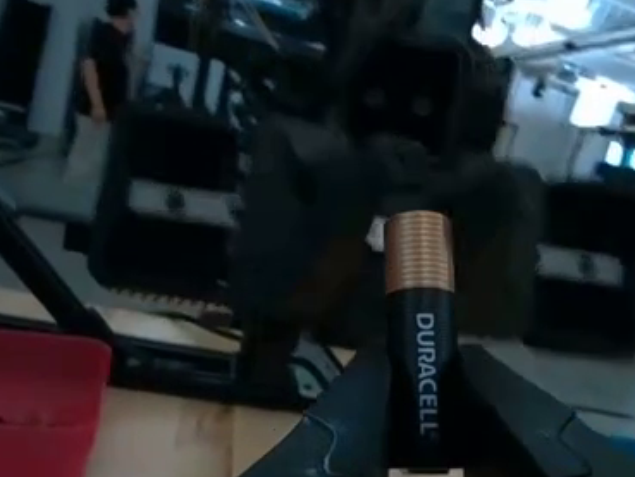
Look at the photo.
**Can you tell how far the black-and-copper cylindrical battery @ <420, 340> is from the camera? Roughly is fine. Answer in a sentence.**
From where the picture was taken, the black-and-copper cylindrical battery @ <420, 340> is about 0.10 meters away.

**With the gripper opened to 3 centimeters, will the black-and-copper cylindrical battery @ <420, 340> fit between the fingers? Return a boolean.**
True

